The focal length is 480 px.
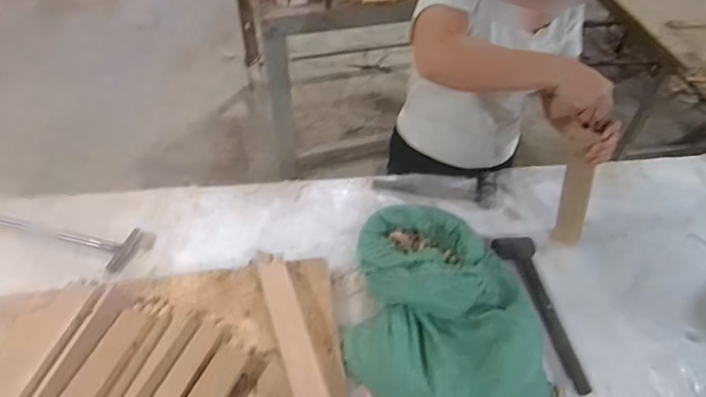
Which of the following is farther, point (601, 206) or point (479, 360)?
point (601, 206)

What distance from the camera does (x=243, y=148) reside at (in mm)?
2364

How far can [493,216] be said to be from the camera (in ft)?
3.613

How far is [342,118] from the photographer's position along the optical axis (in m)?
2.490

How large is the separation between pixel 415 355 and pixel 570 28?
29.47 inches

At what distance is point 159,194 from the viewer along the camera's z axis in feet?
3.514

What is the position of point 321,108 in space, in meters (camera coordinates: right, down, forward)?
(-0.162, -0.467, 2.495)

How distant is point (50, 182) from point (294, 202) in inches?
61.28

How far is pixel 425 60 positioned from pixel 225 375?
0.601 metres

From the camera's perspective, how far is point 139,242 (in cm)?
98.8

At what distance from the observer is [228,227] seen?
1022 mm

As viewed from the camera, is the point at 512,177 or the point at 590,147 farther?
the point at 512,177

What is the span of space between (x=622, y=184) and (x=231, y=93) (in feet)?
6.588

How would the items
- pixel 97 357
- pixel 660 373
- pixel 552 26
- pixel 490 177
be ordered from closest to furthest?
pixel 97 357 → pixel 660 373 → pixel 552 26 → pixel 490 177

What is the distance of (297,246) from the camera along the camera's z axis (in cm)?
101.3

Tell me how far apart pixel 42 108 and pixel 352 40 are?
1614mm

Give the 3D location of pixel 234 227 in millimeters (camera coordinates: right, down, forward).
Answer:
(-248, 62, 1022)

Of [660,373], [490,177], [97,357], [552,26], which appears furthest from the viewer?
[490,177]

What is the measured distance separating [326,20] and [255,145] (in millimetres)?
902

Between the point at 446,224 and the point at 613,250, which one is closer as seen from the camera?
the point at 446,224

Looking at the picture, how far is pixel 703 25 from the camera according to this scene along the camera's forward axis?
6.367ft

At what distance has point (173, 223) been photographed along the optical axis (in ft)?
3.362

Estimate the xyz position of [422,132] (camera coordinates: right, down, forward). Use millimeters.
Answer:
(164, -156, 1119)
